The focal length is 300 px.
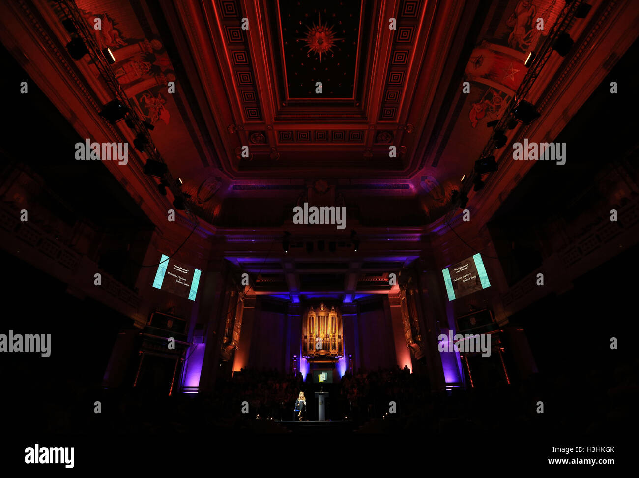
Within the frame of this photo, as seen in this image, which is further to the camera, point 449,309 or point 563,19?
point 449,309

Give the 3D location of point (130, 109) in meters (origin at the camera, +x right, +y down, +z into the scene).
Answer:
(-6.15, -4.20, 9.80)

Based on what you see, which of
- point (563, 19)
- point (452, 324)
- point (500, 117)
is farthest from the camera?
point (452, 324)

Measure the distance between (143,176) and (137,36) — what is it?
501cm

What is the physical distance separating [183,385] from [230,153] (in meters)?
11.3

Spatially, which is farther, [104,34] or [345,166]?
[345,166]

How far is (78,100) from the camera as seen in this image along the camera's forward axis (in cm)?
913

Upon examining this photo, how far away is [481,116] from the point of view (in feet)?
40.2

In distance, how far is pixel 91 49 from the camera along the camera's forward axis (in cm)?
866

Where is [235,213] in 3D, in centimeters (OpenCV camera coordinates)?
(-496, -149, 1775)

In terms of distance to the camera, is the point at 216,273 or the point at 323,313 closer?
the point at 216,273

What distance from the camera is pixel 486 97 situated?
11766 millimetres

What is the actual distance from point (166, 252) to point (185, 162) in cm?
441

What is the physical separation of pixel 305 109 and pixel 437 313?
39.1 feet

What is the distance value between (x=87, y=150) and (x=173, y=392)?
9.82 meters

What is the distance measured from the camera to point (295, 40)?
40.0 feet

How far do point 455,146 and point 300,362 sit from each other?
16801 millimetres

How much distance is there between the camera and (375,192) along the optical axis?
59.5ft

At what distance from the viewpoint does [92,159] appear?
403 inches

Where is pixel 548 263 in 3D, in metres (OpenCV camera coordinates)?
(7.47, 0.79, 9.82)

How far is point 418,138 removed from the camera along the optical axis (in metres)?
14.9

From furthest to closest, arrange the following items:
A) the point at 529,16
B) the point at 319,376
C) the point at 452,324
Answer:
the point at 319,376 > the point at 452,324 > the point at 529,16

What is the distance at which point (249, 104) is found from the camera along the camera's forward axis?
46.5 ft
